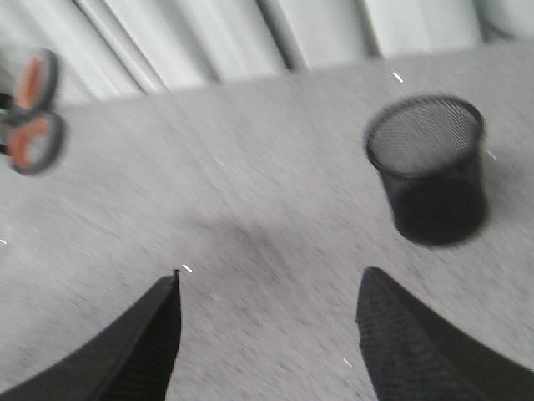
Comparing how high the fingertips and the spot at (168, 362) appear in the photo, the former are higher.
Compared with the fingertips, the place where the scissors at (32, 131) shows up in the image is higher.
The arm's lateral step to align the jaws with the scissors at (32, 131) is 16.2 cm left.
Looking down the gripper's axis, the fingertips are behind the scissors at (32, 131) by 18.4 cm.
